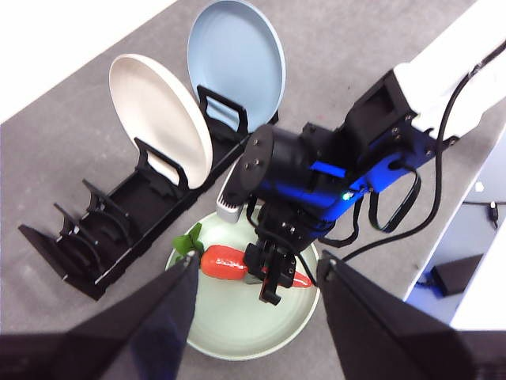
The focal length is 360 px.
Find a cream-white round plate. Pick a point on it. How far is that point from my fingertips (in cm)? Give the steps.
Where the fingertips would meet: at (258, 263), depth: about 13.3 cm
Cream-white round plate: at (155, 112), depth: about 52.0 cm
Ahead = object depth - fingertip depth = 52.0 - 13.3 = 38.7 cm
Right of the fingertips: about -15.0 cm
Down from the fingertips: about -14.0 cm
Straight-line distance = sqrt(ahead^2 + right^2 + down^2) = sqrt(38.7^2 + (-15.0)^2 + (-14.0)^2) = 43.8 cm
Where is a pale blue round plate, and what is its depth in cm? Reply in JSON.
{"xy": [236, 66], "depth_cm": 56.9}
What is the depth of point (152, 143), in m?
0.552
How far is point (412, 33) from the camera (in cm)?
71.9
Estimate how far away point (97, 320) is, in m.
0.072
